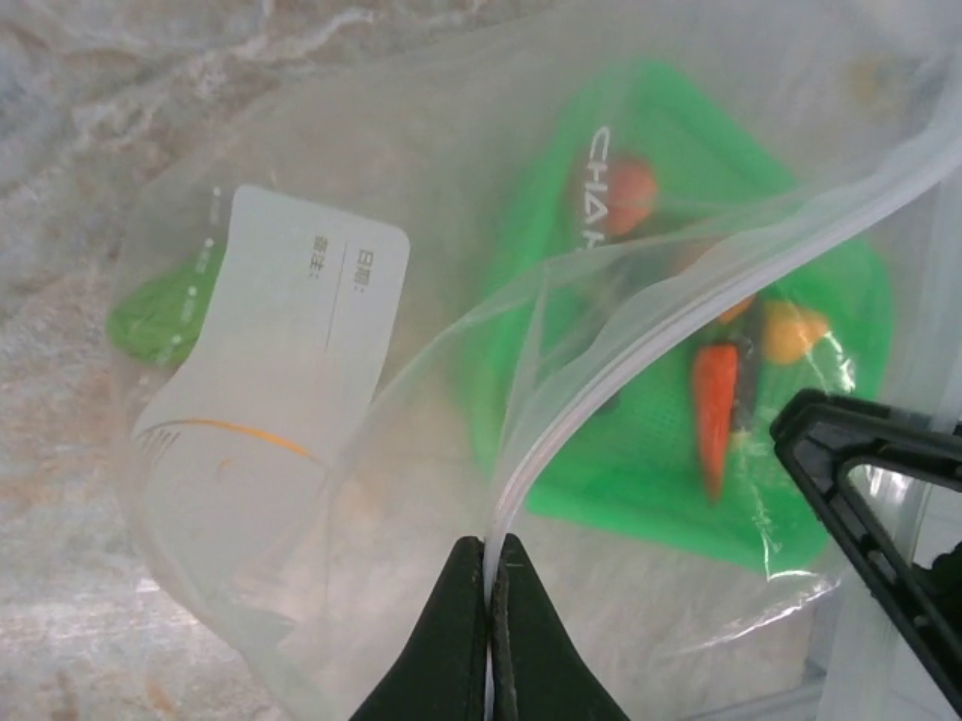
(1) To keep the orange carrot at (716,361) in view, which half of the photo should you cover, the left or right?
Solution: Left.
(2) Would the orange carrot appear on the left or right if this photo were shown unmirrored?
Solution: Right.
